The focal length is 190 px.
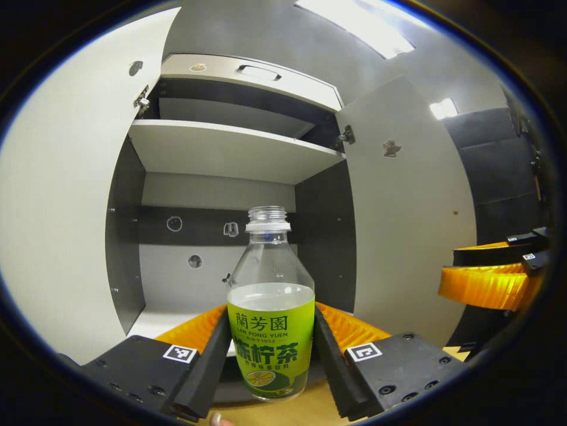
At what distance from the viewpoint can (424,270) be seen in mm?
246

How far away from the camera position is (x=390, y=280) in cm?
30.6

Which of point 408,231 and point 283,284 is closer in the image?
point 283,284

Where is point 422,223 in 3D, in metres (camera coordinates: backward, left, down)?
(-0.265, -0.243, 0.020)

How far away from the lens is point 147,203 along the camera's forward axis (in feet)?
1.401

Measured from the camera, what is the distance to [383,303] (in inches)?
12.02

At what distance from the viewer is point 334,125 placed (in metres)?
0.466

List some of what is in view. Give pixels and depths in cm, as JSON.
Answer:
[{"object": "bottle", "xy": [271, 332], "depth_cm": 9.1}]

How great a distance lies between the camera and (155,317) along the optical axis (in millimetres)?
328

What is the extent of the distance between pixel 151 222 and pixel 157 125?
0.302 m

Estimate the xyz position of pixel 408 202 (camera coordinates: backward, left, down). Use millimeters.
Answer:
(-292, -229, -23)

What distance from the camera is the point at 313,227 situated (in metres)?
0.558

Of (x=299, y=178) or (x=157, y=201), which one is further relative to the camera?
(x=299, y=178)

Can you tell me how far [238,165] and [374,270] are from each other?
435mm

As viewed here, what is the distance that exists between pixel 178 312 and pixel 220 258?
22.9 centimetres

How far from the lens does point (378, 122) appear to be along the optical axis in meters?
0.338

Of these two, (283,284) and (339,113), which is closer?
(283,284)

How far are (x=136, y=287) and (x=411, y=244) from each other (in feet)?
1.975
